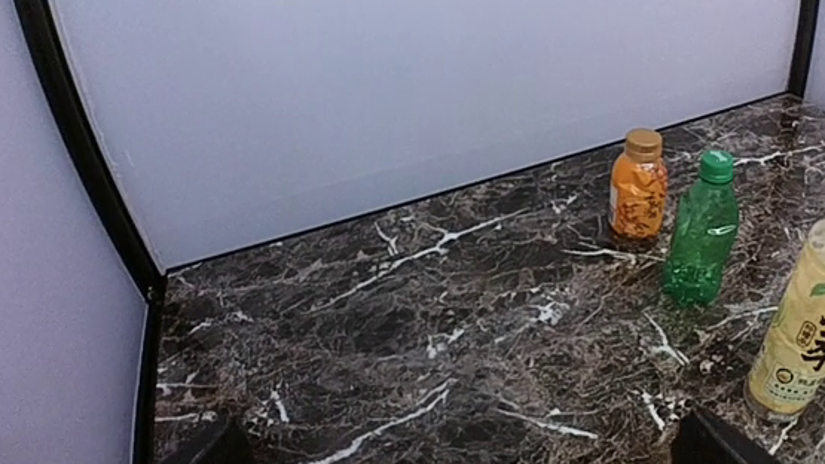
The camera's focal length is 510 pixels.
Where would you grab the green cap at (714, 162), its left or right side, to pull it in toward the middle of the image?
Left.

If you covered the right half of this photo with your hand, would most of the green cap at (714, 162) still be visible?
No.

